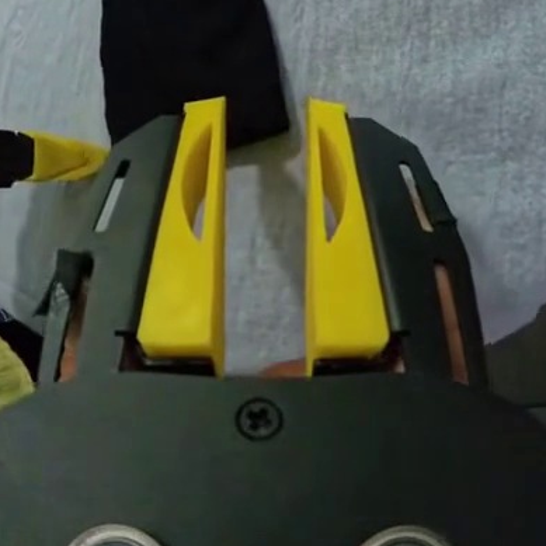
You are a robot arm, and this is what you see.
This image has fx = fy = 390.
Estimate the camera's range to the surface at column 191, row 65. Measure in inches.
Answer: 8.3 inches
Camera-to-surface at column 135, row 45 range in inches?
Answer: 9.1 inches
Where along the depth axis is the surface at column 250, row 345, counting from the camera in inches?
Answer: 8.9 inches
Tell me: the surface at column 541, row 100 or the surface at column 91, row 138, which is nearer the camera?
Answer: the surface at column 541, row 100
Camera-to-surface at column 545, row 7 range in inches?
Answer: 4.7 inches
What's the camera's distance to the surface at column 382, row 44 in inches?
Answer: 6.3 inches
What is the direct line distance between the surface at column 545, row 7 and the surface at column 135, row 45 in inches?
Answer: 10.2 inches
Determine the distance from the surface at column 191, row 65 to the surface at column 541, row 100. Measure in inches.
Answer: 7.7 inches
